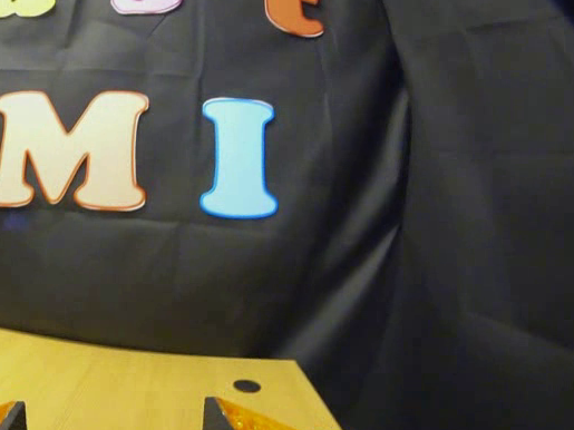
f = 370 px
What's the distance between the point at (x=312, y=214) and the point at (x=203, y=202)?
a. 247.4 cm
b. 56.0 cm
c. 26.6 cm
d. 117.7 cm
c
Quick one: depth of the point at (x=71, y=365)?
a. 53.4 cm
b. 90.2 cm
a
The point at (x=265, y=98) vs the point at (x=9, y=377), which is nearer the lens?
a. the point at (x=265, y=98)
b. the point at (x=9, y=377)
b
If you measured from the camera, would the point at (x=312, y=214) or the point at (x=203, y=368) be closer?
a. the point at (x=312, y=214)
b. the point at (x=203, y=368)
b
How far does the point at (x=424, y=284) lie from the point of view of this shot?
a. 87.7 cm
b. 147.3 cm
a
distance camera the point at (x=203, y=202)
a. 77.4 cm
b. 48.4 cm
a
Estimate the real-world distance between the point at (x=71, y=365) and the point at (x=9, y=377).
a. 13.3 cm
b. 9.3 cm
a
